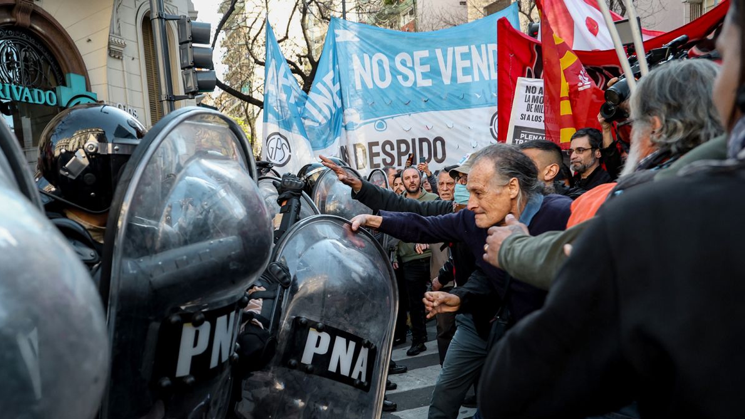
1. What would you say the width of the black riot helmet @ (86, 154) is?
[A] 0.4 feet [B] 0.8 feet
B
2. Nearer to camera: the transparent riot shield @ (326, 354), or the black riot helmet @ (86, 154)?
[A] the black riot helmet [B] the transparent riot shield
A
